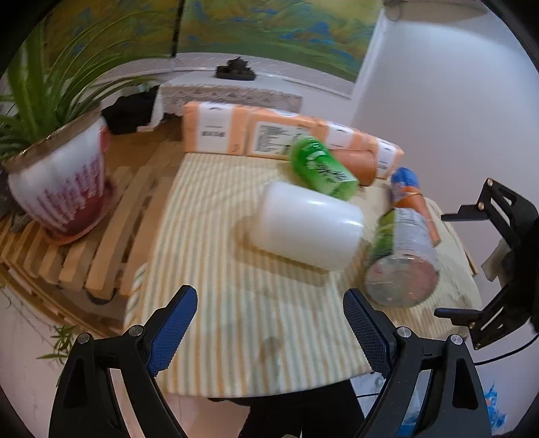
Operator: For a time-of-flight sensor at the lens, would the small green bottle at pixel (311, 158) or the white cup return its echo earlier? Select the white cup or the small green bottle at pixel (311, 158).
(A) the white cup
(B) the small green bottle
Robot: A
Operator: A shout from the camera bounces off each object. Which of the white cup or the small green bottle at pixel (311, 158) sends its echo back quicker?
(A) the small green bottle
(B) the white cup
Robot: B
